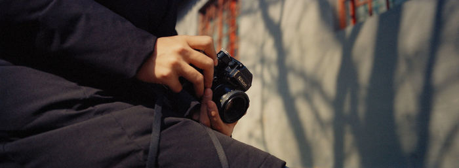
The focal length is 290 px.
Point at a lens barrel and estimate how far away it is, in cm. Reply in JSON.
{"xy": [231, 104], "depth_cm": 48.8}
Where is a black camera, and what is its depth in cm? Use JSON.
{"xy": [228, 87], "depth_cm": 50.1}
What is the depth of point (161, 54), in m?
0.356
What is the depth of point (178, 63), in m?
0.357
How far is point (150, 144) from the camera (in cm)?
32.8
